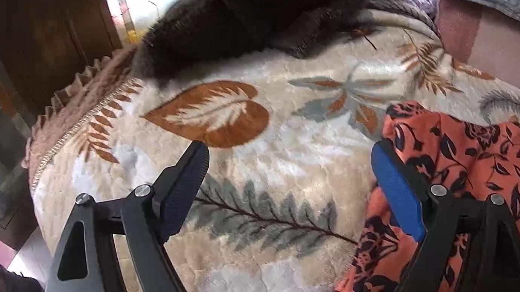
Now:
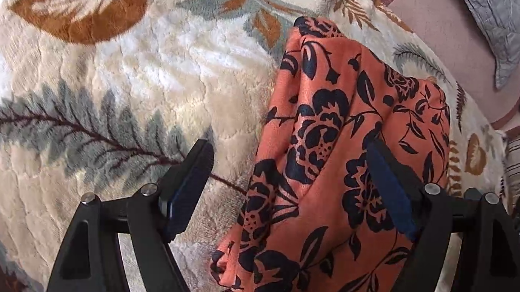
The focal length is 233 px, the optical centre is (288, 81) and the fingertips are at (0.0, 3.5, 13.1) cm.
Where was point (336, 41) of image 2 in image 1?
[418, 117]
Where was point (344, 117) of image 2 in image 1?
[431, 174]
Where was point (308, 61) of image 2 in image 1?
[398, 138]
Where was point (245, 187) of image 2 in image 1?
[359, 241]
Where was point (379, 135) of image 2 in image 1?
[465, 181]
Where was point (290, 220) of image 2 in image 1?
[392, 254]
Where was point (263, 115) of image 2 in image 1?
[372, 185]
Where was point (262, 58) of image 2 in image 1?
[365, 144]
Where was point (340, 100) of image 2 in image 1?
[427, 162]
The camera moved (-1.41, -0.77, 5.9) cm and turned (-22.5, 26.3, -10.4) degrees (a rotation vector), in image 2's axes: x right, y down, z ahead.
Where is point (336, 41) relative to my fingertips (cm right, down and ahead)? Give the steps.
Same point in image 1: (418, 117)
Lens distortion: too large to triangulate
Depth ≈ 17.9 cm
Right of the camera = (x - centre x) * depth / focal length = (336 - 288) * 17.9 / 233 = 3.7 cm
Down from the camera = (y - centre y) * depth / focal length = (41 - 81) * 17.9 / 233 = -3.1 cm
Offset = (right, down, depth) - fingertips = (3.7, -3.1, 17.9) - (0.0, 3.5, 13.1) = (3.7, -6.6, 4.8) cm
Between the fingers? no
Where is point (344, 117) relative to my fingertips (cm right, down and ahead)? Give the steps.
Same point in image 1: (431, 174)
Lens distortion: too large to triangulate
Depth ≈ 15.8 cm
Right of the camera ≈ 3.9 cm
Down from the camera ≈ 2.6 cm
Offset = (right, down, depth) - fingertips = (3.9, 2.6, 15.8) - (0.0, 3.5, 13.1) = (3.9, -0.9, 2.7) cm
Between the fingers? no
